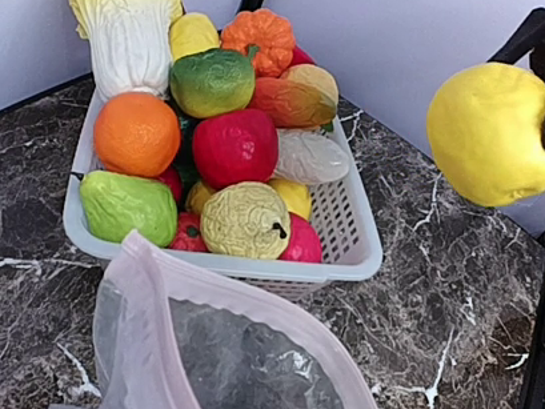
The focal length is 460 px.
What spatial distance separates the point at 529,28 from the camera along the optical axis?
234 millimetres

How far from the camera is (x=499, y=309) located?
545 millimetres

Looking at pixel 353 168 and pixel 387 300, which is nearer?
pixel 353 168

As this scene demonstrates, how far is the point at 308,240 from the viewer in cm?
41.1

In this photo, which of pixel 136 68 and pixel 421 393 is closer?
pixel 136 68

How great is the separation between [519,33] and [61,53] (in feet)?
1.80

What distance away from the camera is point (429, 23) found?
71.2cm

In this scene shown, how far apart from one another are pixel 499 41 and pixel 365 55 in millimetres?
248

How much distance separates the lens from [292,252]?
0.39m

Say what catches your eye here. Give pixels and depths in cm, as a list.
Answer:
- napa cabbage (128, 5): 39.5 cm

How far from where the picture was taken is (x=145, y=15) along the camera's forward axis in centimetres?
39.8

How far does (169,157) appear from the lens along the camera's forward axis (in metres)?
0.37

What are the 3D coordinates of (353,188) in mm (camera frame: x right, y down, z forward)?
(78, -16, 438)

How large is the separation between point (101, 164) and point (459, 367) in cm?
42.1

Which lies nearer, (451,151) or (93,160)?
(451,151)

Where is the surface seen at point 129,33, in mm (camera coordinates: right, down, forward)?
(-130, -155, 383)

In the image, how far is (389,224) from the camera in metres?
0.59

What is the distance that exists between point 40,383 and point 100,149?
0.633 ft
